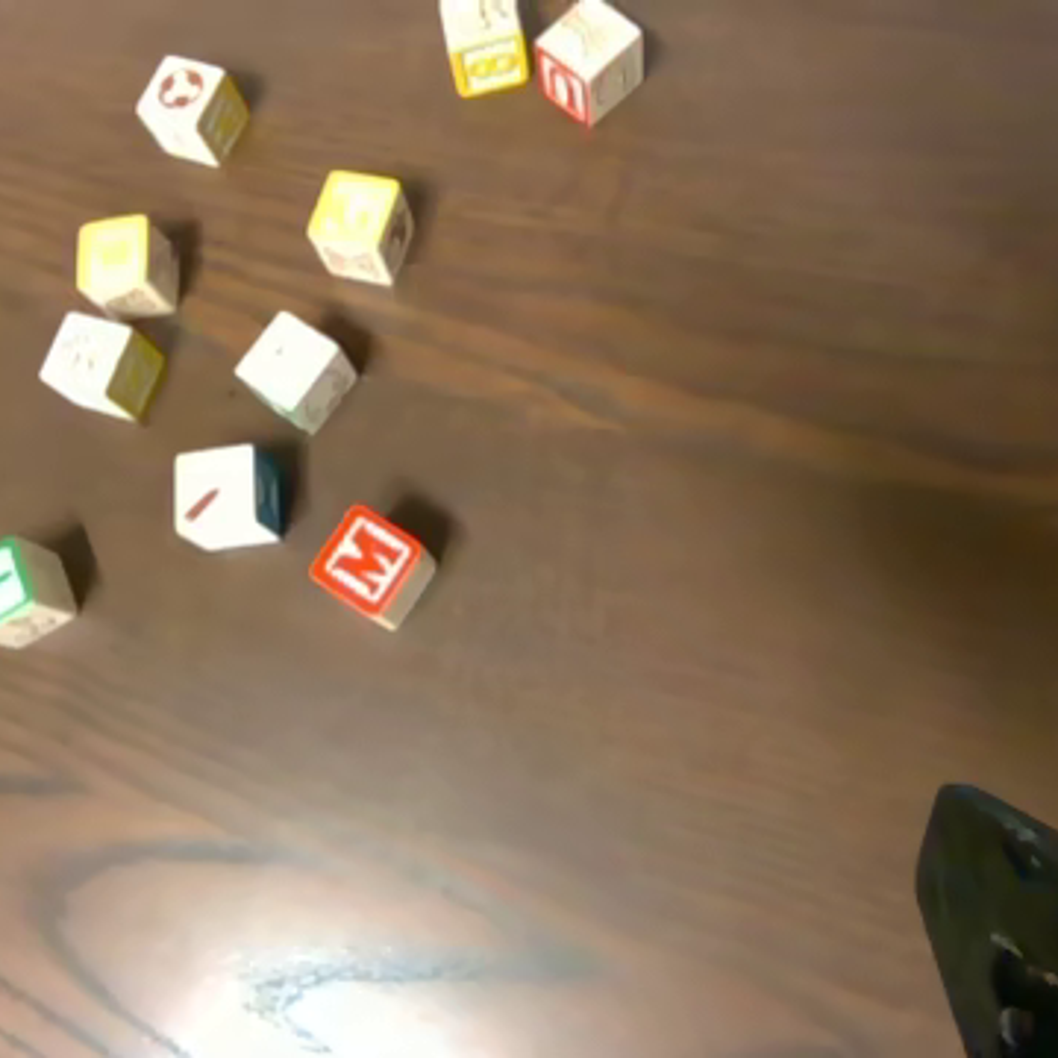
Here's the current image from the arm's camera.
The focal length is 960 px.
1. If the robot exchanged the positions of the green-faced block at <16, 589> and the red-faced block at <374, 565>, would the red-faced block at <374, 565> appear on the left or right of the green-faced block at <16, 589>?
Left.
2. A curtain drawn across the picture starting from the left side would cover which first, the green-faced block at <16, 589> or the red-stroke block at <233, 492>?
The green-faced block.
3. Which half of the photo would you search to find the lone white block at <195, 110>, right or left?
Left.
